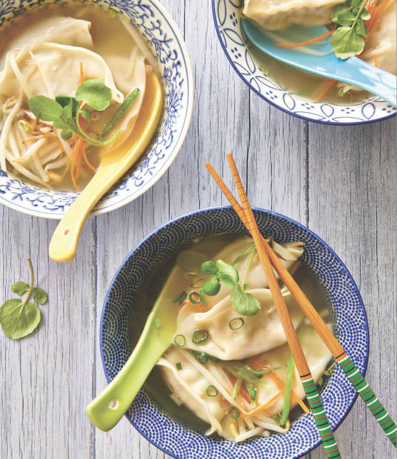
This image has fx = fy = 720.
What is the distance between the camera and the green herb garnish located at (74, 109)? Use inches.
Answer:
About 18 inches.
What's the distance to pixel (123, 5) from the camera position? Use inches.
Answer:
About 18 inches.
What depth would a depth sensor at the camera report for the green plastic spoon located at (140, 358)? Use inches.
Answer:
About 18 inches.
Give me the range from the camera to the sliced green onion located at (288, 390). Use inches.
Answer:
About 18 inches.
Find the distance between the green plastic spoon located at (140, 358) and pixel (113, 162). Use inches.
Answer:
About 5 inches.
Could you figure out which of pixel (372, 176) and the chopstick with green wrapped handle located at (319, 325) is farther away?
Answer:
Pixel (372, 176).
